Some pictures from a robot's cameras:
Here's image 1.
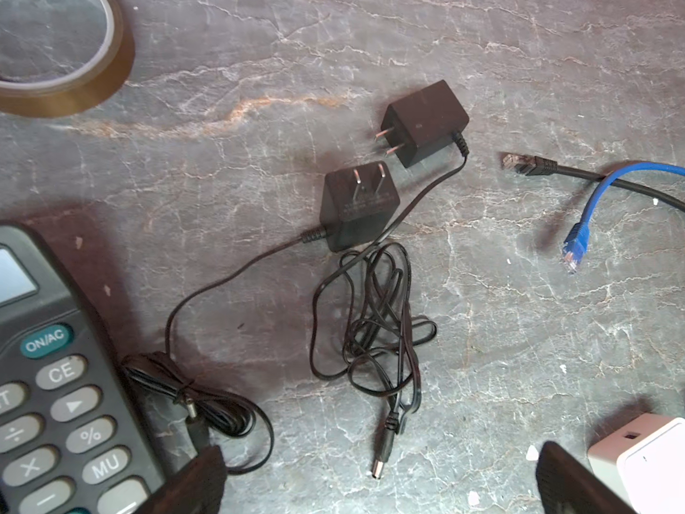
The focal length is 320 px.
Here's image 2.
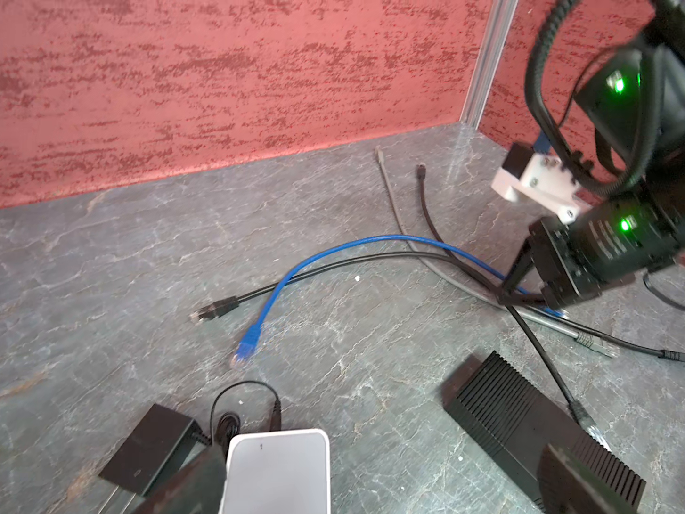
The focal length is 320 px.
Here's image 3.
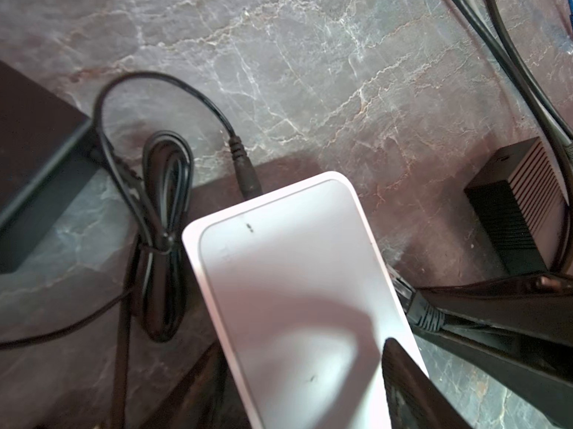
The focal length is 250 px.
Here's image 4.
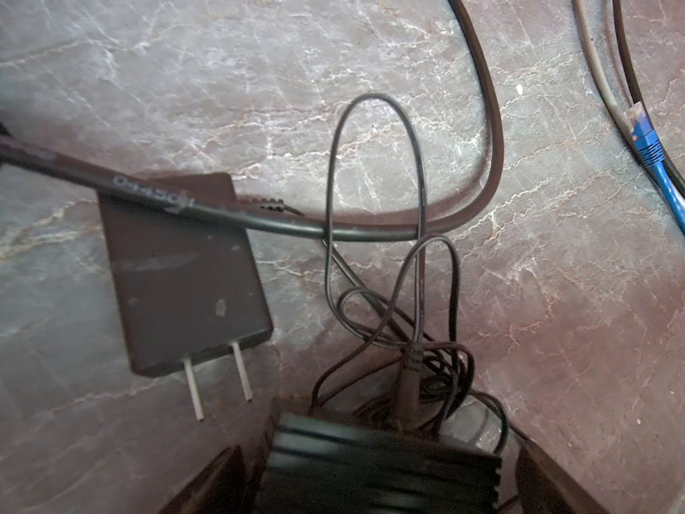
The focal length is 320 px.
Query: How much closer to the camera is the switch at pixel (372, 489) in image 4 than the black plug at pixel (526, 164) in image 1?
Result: 16.8 cm.
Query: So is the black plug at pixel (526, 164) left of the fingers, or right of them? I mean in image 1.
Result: Right.
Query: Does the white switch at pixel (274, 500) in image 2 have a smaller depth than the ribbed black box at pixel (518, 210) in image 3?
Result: No.
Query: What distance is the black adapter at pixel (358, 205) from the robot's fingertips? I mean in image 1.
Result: Approx. 11.2 cm.
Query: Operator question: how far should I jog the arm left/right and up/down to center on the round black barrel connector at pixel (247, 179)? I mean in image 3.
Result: Left: 2.5 cm, up: 4.9 cm.
